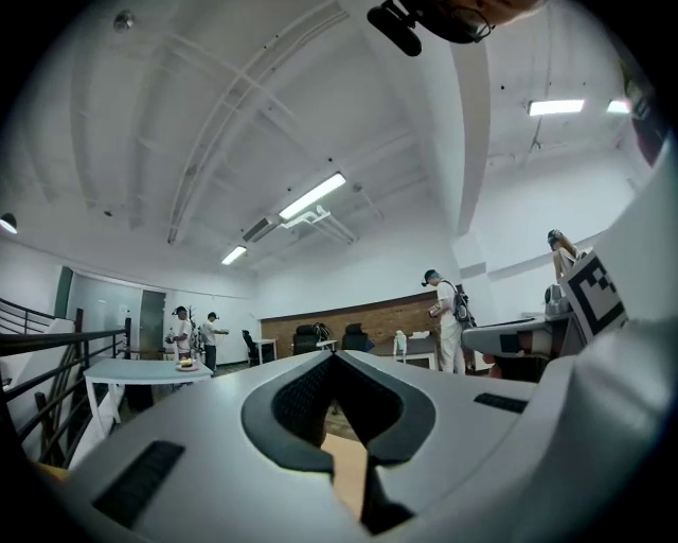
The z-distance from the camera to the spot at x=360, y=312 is 9.5 ft.
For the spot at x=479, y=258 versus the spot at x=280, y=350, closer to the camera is the spot at x=479, y=258.
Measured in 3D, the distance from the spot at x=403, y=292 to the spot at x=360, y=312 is 2.9 ft.
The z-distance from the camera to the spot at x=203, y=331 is 9.5 ft.
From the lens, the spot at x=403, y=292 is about 8.2 ft away.
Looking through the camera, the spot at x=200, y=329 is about 9.6 ft away.
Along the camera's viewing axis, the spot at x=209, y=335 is 9.6 ft out.
